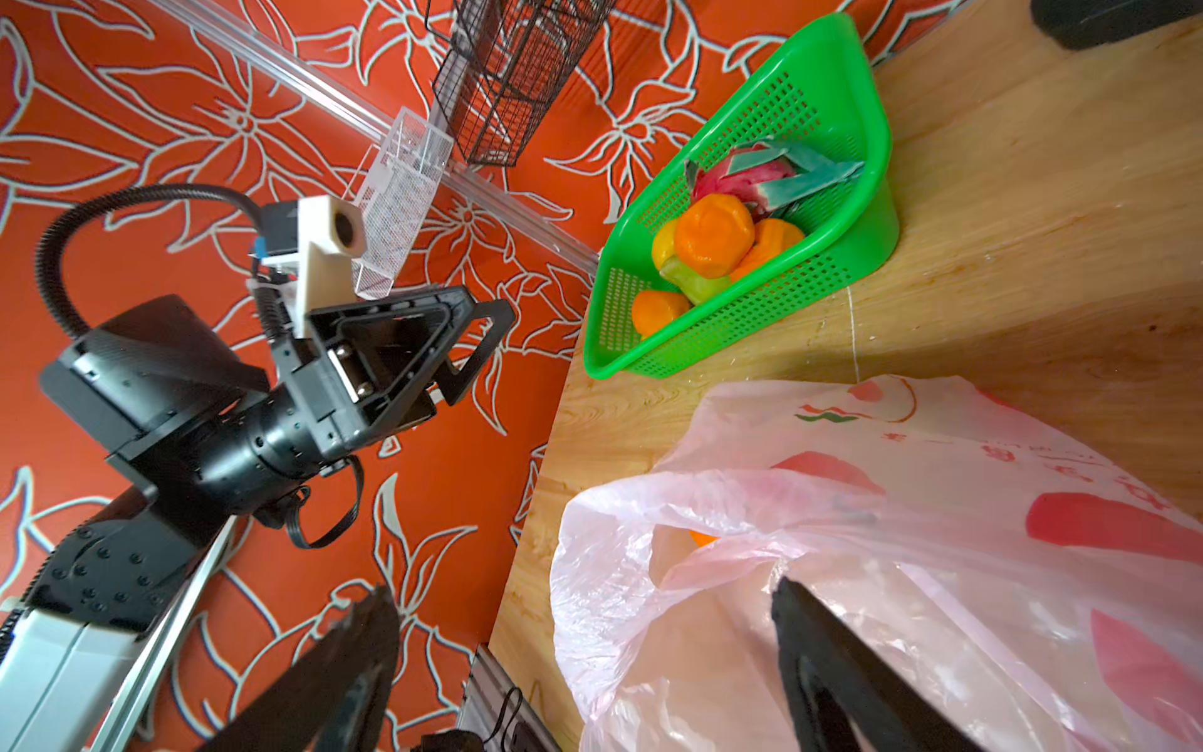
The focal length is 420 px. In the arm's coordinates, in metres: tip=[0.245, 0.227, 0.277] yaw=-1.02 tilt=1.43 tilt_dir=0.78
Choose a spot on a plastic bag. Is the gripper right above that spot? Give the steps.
Plastic bag: pixel (1062, 664)
Going straight down, the gripper lands at: (1057, 729)
Gap right in the image ≈ 0.016 m
Gap up in the image ≈ 0.019 m
Image right, in the arm's axes = (cos(yaw), sin(yaw)) = (cos(-1.02), sin(-1.02)) = (0.523, -0.852)
Image up, in the arm's axes = (-sin(yaw), cos(yaw)) = (0.852, 0.523)
Move = gap right × image right + gap up × image up = 0.016 × (0.523, -0.852) + 0.019 × (0.852, 0.523) = (0.025, -0.004) m
New position = tip + move = (0.245, 0.227) + (0.025, -0.004) = (0.270, 0.223) m
Length of the move = √(0.025² + (-0.004)²) = 0.025 m
Lined up (within 0.02 m)? 0.025 ≥ 0.02, so no
